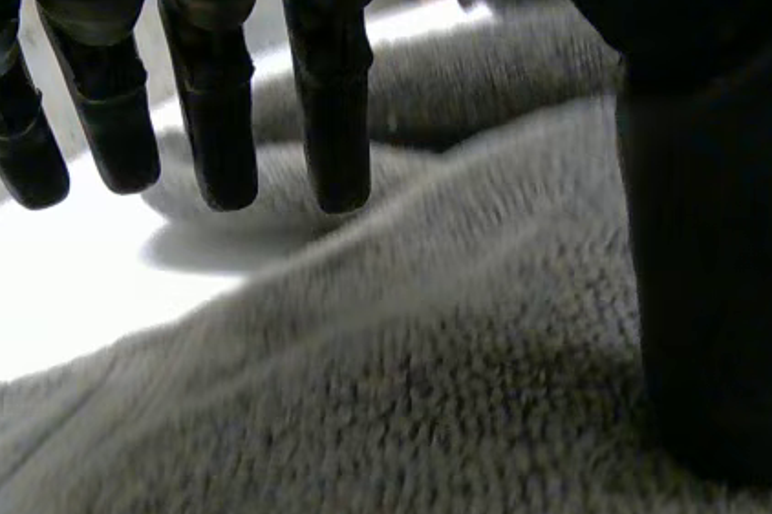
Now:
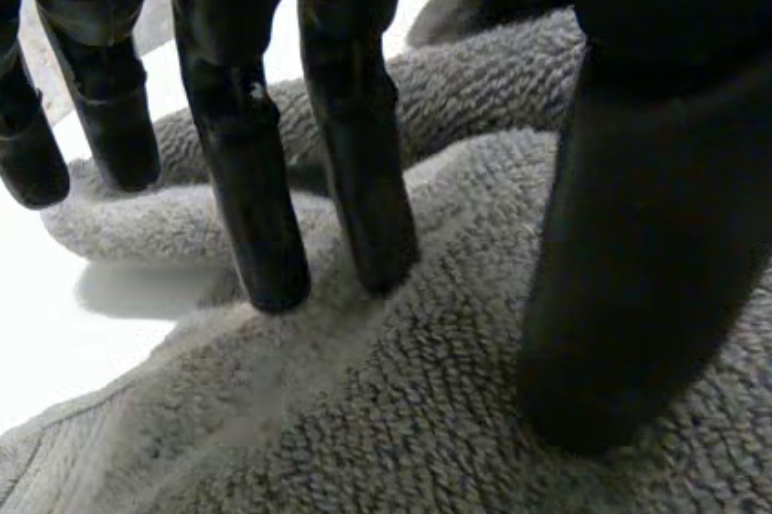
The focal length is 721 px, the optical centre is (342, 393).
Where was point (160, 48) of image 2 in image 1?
hidden
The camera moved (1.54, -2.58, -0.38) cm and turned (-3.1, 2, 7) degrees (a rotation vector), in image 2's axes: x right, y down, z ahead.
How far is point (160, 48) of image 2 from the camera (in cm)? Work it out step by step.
Match in image 1: hidden, so can't triangulate
Depth by eye: about 81.5 cm
